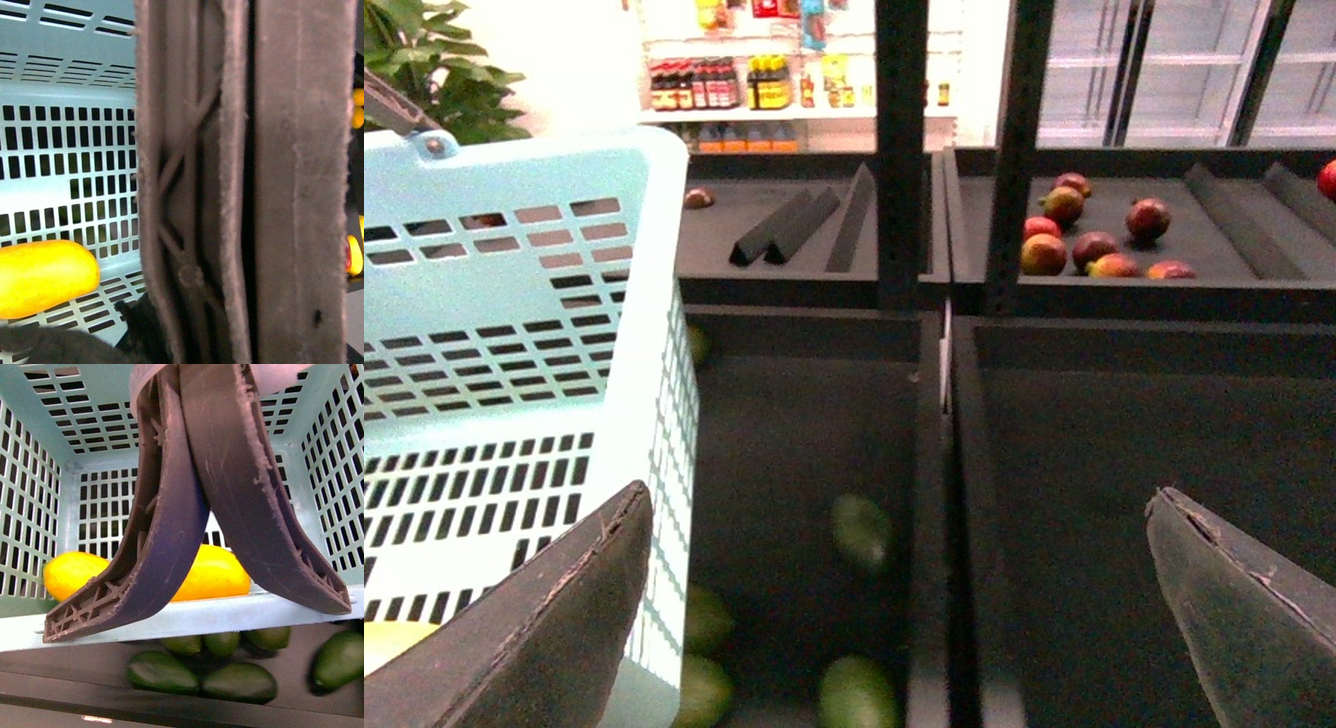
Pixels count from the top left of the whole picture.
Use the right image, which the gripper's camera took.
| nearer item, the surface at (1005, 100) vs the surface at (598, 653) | The surface at (598, 653) |
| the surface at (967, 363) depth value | 75 centimeters |
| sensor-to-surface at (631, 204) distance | 32 centimeters |
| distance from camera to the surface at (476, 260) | 34 centimeters |
